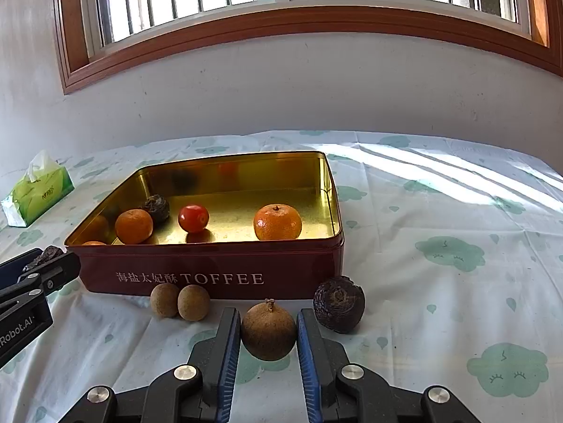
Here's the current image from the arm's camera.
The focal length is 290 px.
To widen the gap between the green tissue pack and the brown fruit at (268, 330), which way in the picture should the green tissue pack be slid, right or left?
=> Left
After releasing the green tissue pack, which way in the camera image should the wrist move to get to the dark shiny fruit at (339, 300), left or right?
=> Right
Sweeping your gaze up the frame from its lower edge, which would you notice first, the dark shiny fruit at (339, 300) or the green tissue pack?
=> The dark shiny fruit
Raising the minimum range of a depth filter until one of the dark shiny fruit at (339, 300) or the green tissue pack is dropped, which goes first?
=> The dark shiny fruit
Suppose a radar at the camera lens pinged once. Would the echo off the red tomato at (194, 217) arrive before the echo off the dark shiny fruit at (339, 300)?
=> No
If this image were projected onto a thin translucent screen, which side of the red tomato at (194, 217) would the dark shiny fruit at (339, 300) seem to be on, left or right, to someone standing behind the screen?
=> Left
